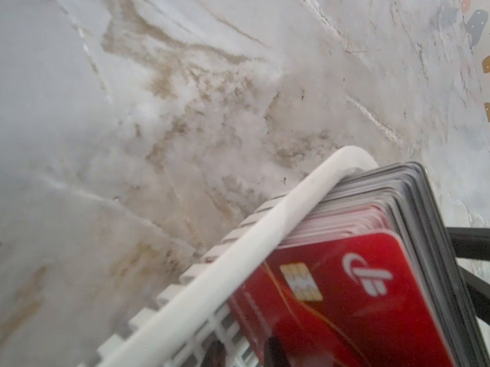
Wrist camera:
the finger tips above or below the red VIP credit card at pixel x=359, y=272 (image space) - Below
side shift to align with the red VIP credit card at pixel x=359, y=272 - Right 0.025m
